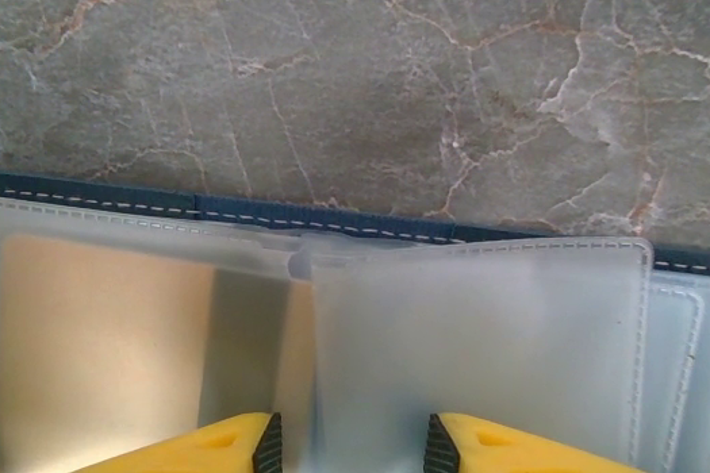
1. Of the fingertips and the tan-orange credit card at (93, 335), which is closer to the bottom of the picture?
the fingertips
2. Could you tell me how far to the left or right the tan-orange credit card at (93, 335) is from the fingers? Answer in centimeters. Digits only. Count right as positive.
-5
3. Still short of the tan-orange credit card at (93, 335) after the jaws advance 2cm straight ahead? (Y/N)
N
